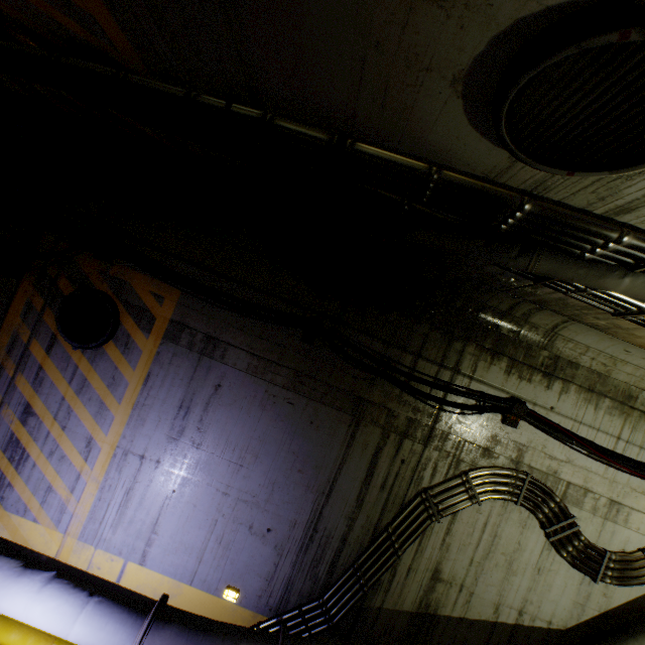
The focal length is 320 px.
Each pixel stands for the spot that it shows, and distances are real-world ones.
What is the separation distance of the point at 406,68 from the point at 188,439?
4.60m

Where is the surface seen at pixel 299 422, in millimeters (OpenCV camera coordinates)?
(-312, 1380, 4438)

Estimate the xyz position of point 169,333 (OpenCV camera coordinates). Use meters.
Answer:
(-2.10, 0.15, 4.45)

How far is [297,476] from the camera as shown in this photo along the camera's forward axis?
4.42 m

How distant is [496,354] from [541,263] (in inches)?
92.6

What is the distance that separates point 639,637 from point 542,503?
169 cm

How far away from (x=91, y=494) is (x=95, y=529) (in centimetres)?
48

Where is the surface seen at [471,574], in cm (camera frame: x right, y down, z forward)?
(203, 346, 441)

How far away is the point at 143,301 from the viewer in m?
4.45

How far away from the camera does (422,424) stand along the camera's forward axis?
14.6 ft

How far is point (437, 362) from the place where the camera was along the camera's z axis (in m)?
4.48

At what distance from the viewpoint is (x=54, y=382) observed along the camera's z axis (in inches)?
174

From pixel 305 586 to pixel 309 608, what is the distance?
0.25 meters

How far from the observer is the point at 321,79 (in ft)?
6.07

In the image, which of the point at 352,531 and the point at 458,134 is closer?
the point at 458,134

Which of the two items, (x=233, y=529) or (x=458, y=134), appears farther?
(x=233, y=529)

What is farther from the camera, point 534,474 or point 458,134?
point 534,474

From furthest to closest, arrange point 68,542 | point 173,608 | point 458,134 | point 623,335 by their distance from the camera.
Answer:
1. point 68,542
2. point 623,335
3. point 173,608
4. point 458,134

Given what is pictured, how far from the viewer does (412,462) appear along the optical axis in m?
4.44

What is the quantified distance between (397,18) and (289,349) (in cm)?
359

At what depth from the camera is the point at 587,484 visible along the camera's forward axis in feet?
14.6

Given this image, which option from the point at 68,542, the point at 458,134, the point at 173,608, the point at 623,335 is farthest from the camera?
the point at 68,542

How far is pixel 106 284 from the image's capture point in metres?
4.45
